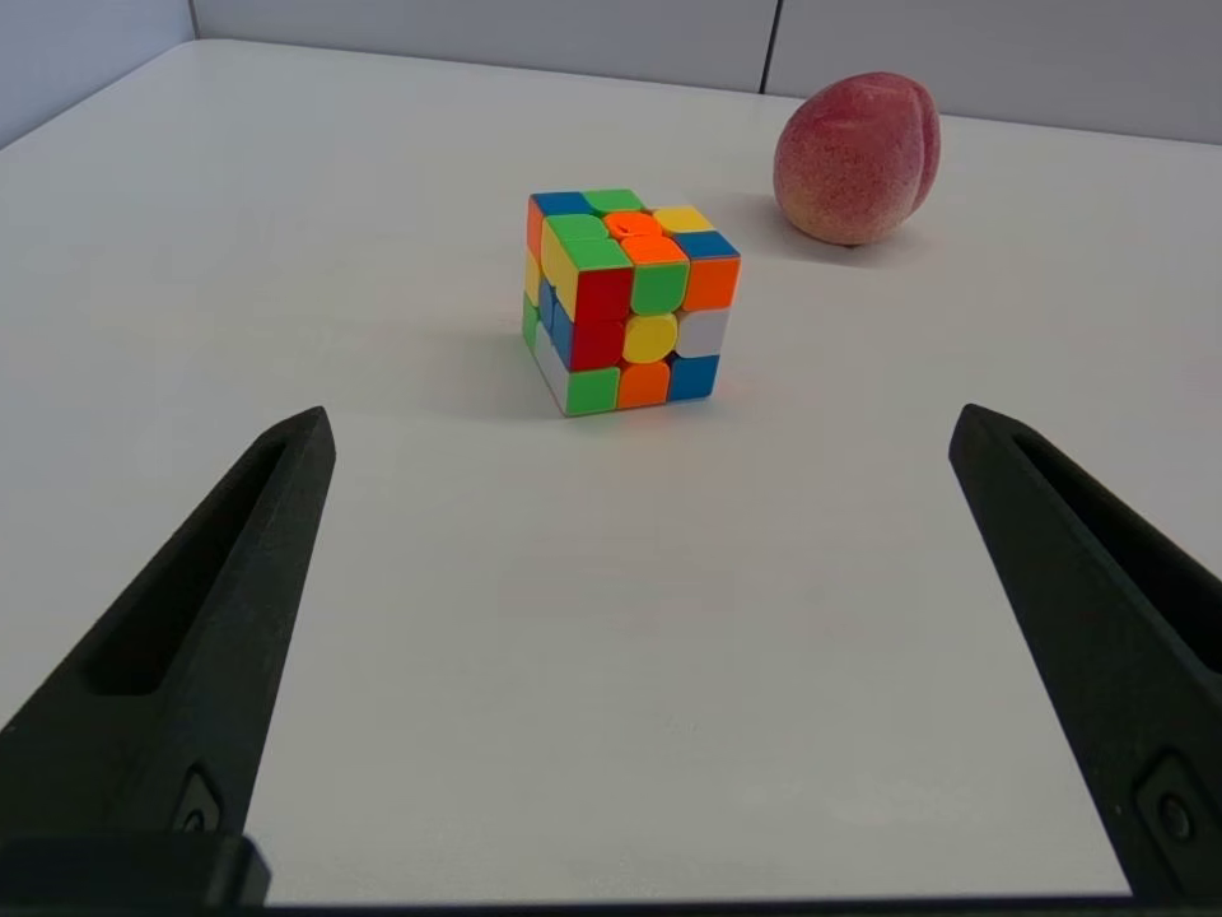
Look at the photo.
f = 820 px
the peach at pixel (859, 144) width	7 cm.
